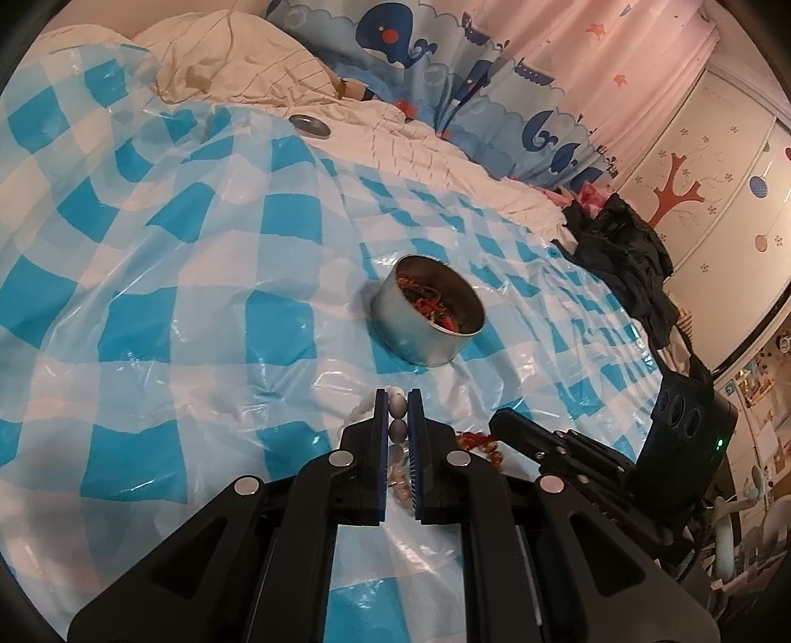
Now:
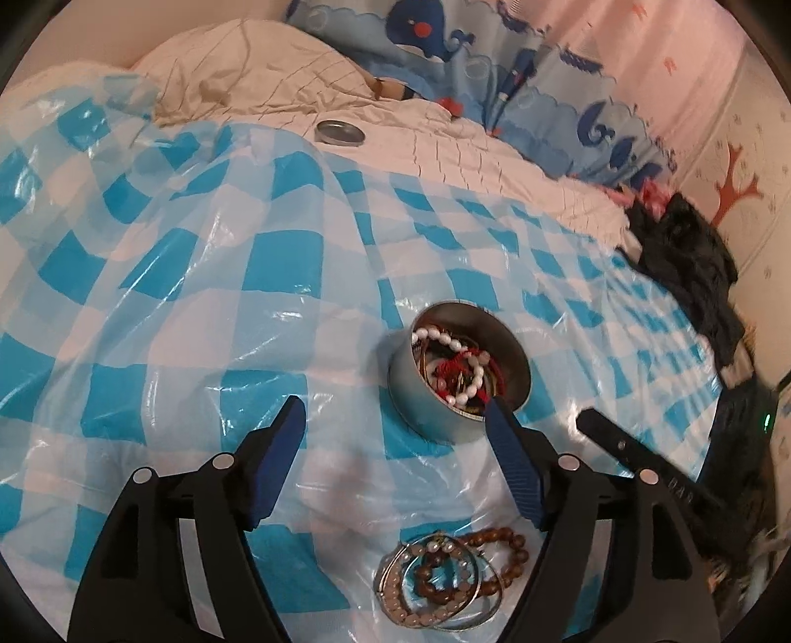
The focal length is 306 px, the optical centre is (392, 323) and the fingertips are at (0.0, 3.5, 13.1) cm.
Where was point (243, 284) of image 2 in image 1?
[261, 229]
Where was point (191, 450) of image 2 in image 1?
[218, 362]
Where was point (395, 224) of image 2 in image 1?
[364, 204]
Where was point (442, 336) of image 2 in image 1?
[412, 284]
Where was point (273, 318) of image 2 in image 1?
[287, 256]
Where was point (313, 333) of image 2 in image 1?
[318, 270]
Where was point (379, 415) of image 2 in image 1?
[368, 339]
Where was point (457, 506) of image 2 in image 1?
[438, 412]
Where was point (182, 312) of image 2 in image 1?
[210, 246]
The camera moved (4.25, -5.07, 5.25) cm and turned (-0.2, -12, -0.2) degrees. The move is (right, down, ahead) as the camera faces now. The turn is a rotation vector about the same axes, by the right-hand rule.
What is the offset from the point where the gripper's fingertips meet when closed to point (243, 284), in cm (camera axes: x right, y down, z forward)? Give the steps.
Same point in image 1: (261, 229)
Lens distortion: noticeable, but triangulation still works here
Without the rotation = (261, 229) rotated by (0.2, 12, 0.2) degrees = (332, 233)
Disparity in x = 332 − 243 = 89 px
Pixels from centre = 332 − 392 = -60 px
Depth = (focal length × move right − pixels from centre × move ahead) ÷ disparity = (306 × 4.25 − (-60) × 5.25) ÷ 89 = (1300.5 − (-315)) ÷ 89 = 1615.5 ÷ 89 = 18.2 cm
Right of the camera ≈ -9.7 cm
Down from the camera ≈ -2.5 cm
Offset = (right, down, depth) − fingertips = (-9.7, -2.5, 18.2) − (0.0, 3.5, 13.1) = (-9.7, -6.0, 5.1) cm
Between the fingers? no
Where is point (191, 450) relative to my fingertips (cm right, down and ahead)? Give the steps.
Same point in image 1: (218, 362)
Lens distortion: too large to triangulate
Estimated depth ≈ 13.7 cm
Right of the camera ≈ -11.6 cm
Down from the camera ≈ 7.3 cm
Offset = (right, down, depth) − fingertips = (-11.6, 7.3, 13.7) − (0.0, 3.5, 13.1) = (-11.6, 3.8, 0.6) cm
Between the fingers? no
